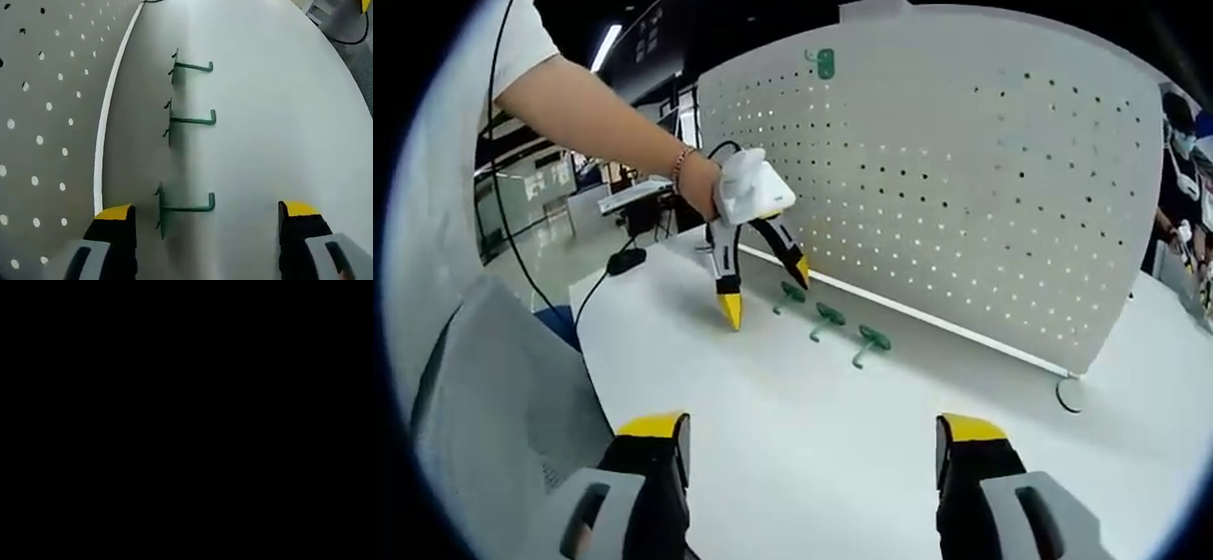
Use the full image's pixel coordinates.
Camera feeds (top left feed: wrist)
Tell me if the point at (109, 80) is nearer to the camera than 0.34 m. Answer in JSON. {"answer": true}
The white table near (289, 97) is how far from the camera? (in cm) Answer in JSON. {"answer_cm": 14.1}
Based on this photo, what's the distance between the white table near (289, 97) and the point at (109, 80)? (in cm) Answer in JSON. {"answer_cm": 20.4}
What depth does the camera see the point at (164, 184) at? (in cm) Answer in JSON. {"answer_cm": 13.1}
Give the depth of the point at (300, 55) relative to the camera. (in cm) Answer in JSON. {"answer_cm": 15.9}
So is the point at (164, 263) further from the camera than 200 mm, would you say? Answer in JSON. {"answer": false}
